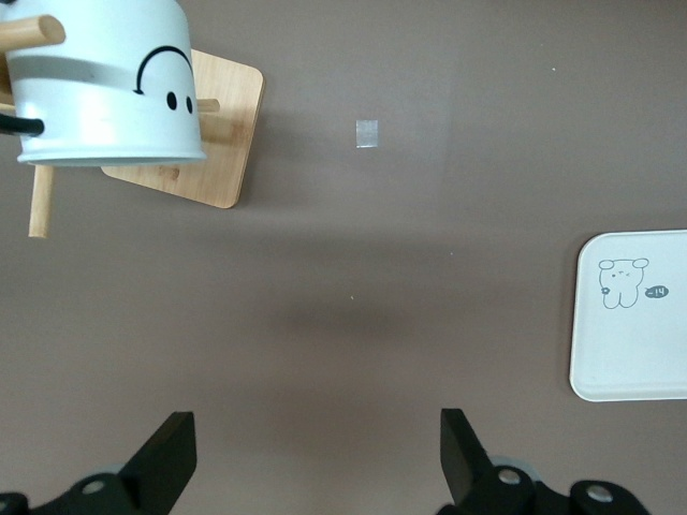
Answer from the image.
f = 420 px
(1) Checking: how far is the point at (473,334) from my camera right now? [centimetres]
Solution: 52.0
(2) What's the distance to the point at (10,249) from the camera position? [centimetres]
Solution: 50.7
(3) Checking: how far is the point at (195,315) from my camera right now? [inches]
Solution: 20.5
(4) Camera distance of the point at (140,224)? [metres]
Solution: 0.498
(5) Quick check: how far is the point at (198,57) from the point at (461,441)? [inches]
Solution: 18.4
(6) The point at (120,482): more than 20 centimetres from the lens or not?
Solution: no
